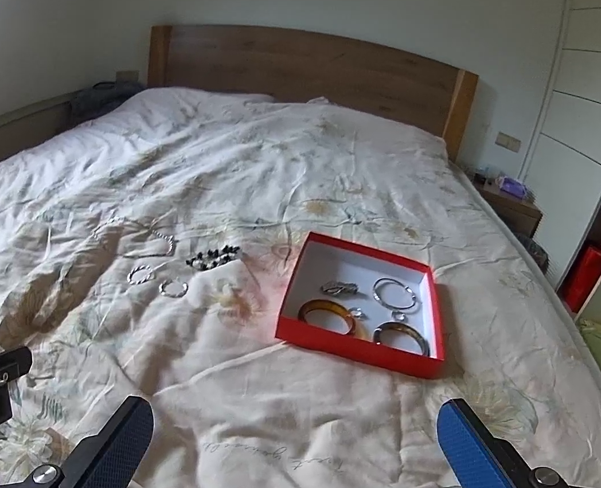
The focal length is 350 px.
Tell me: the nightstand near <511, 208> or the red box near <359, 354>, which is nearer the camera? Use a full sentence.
In the depth comparison of the nightstand near <511, 208> and the red box near <359, 354>, the closer one is the red box.

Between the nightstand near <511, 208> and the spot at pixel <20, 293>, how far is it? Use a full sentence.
The distance from the spot at pixel <20, 293> to the nightstand near <511, 208> is 202.0 cm.

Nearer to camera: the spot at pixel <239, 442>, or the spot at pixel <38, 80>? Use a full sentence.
The spot at pixel <239, 442> and the spot at pixel <38, 80> differ in depth, and the closer of them is the spot at pixel <239, 442>.

